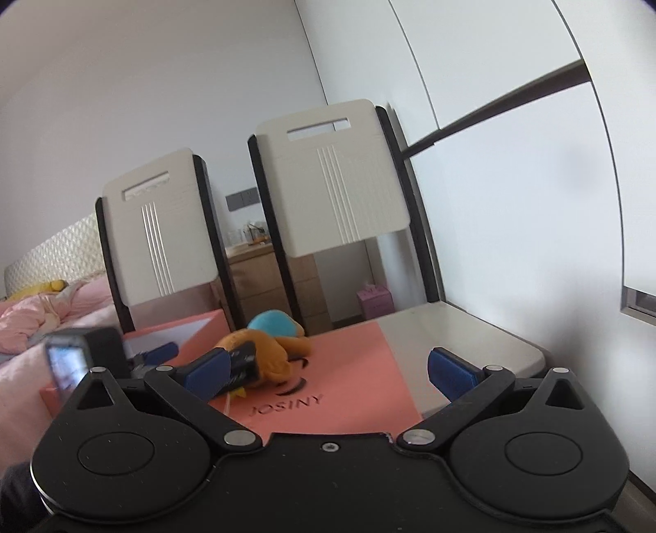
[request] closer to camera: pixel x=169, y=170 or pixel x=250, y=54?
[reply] pixel x=169, y=170
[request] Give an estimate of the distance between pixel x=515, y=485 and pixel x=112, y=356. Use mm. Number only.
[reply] 209
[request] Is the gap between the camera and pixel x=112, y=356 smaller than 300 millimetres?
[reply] Yes
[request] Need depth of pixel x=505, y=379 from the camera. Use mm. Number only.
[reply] 78
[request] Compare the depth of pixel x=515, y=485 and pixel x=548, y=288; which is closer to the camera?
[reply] pixel x=515, y=485
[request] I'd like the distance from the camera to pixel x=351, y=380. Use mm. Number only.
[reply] 377
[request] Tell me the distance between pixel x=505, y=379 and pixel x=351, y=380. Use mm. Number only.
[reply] 317
